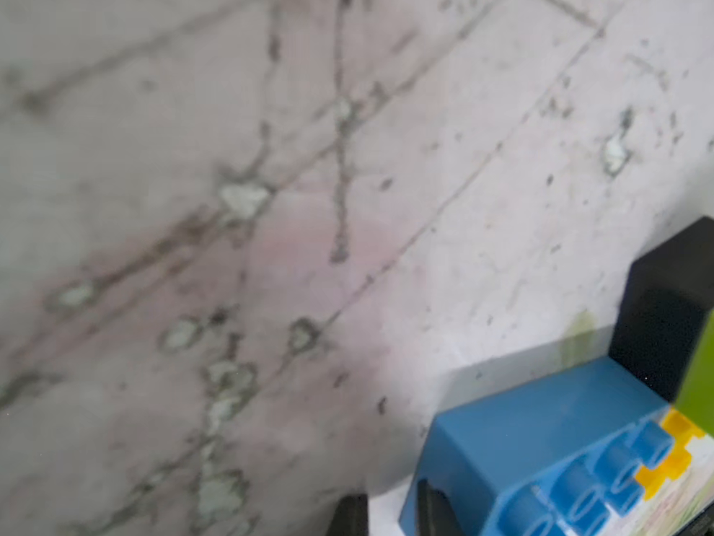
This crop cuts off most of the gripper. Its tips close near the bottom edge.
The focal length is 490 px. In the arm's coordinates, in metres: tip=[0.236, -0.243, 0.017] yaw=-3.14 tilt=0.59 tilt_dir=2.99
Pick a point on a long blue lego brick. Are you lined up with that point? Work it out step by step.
Long blue lego brick: at (534, 456)
Where the gripper would land: (378, 500)
Gap right in the image ≈ 0.024 m
Gap up in the image ≈ 0.013 m
Image right, in the arm's axes = (cos(yaw), sin(yaw)) = (cos(-3.14), sin(-3.14)) = (-1.000, -0.002)
Image up, in the arm's axes = (-sin(yaw), cos(yaw)) = (0.002, -1.000)
Move = gap right × image right + gap up × image up = 0.024 × (-1.000, -0.002) + 0.013 × (0.002, -1.000) = (-0.024, -0.013) m
Target = tip + move = (0.236, -0.243) + (-0.024, -0.013) = (0.212, -0.256) m
Length of the move = √((-0.024)² + (-0.013)²) = 0.027 m
Lined up (within 0.02 m)? 0.027 ≥ 0.02, so no
